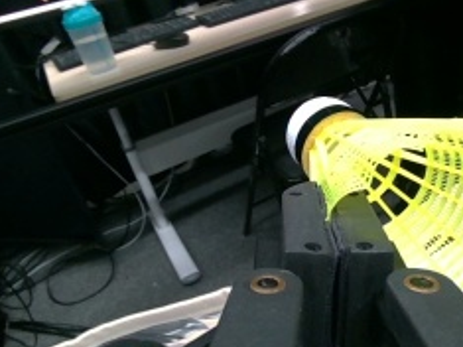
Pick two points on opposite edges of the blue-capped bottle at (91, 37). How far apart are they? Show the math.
Physical span ≈ 8.4 cm
Endpoints: (73, 44), (105, 32)
Span in the image = √((105 − 73)² + (44 − 32)²) = 34 px
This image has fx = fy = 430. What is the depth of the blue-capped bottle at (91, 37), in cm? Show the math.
Depth = focal length × physical span ÷ span in the image = 430 × 8.4 ÷ 34 = 106.2 cm
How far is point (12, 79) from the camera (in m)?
1.262
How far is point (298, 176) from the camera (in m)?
1.148
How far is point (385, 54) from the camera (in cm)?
121.8
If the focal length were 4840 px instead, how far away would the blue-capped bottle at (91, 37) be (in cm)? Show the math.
Depth = focal length × physical span ÷ span in the image = 4840 × 8.4 ÷ 34 = 1195.8 cm
